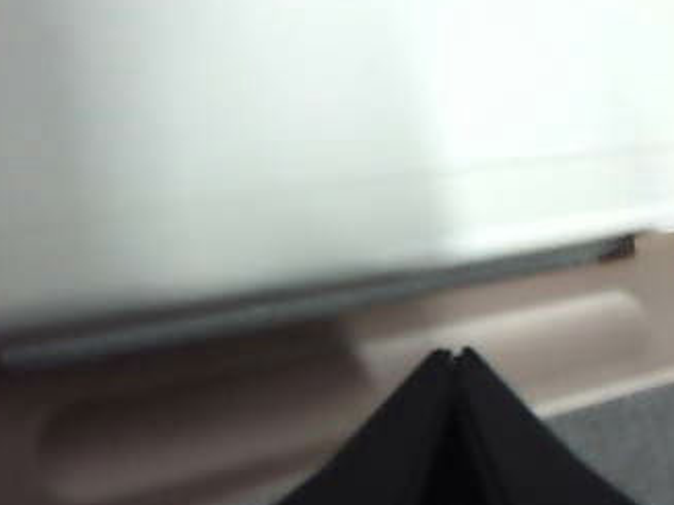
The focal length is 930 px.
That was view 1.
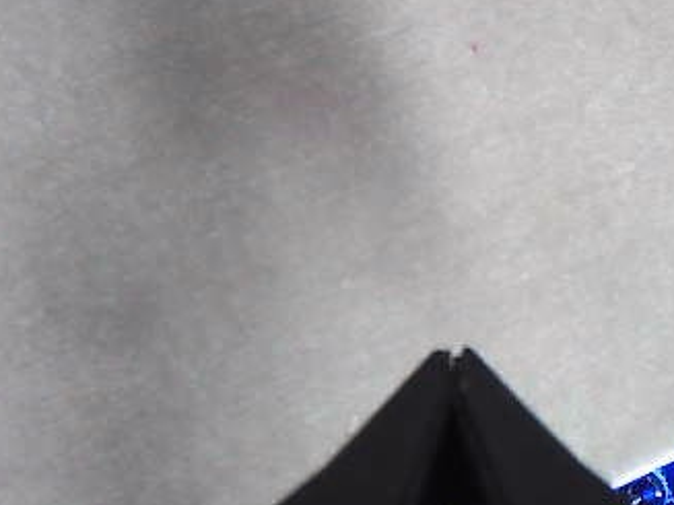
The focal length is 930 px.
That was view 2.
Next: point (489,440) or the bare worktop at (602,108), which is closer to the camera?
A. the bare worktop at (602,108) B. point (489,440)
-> B
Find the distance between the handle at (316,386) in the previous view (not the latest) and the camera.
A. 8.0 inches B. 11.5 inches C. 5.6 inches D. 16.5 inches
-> C
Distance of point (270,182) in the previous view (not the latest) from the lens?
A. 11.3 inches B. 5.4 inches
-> B
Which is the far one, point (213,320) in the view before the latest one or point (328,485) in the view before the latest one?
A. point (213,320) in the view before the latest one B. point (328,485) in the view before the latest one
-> A
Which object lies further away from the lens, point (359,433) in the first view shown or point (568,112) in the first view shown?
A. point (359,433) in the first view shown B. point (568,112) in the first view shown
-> B
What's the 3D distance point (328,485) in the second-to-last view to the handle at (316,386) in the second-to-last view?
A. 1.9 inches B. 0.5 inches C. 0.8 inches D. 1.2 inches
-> A
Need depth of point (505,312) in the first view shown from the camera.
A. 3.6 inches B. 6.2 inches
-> B
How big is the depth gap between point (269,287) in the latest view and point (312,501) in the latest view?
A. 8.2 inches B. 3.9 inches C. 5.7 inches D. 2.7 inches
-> A
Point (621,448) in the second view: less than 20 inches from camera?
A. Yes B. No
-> A
